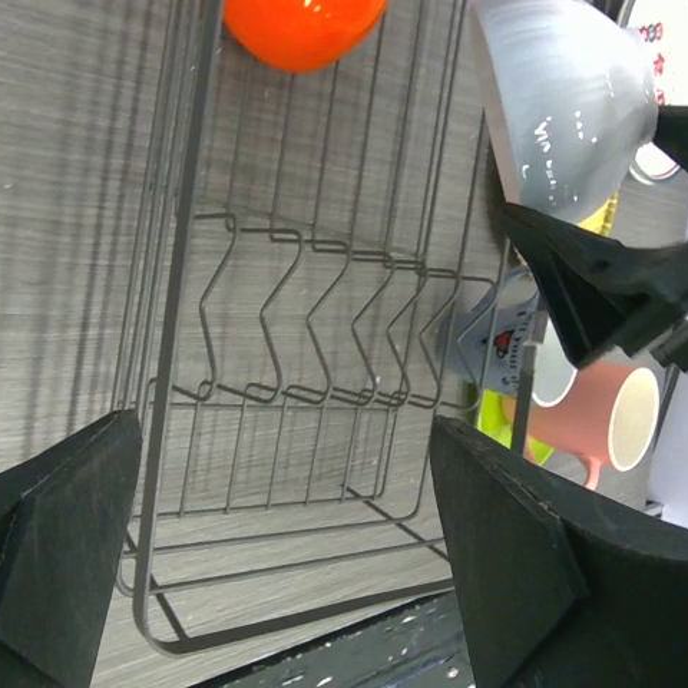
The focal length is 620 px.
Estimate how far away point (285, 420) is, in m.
0.405
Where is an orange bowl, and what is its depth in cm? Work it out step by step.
Position in the image: (300, 35)
Endpoints: (235, 36), (364, 36)
Apparent span = 364 - 235 = 129 px
Physical span ≈ 6.6 cm
Distance from the camera = focal length · physical span / apparent span = 620 · 6.6 / 129 = 31.7 cm
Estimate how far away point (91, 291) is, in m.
0.315
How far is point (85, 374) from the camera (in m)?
0.319
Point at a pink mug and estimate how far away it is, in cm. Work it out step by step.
Position in the image: (599, 426)
Endpoints: (564, 450), (657, 381)
Apparent span = √((657 - 564)² + (450 - 381)²) = 116 px
Physical span ≈ 9.4 cm
Distance from the camera = focal length · physical span / apparent span = 620 · 9.4 / 116 = 50.2 cm
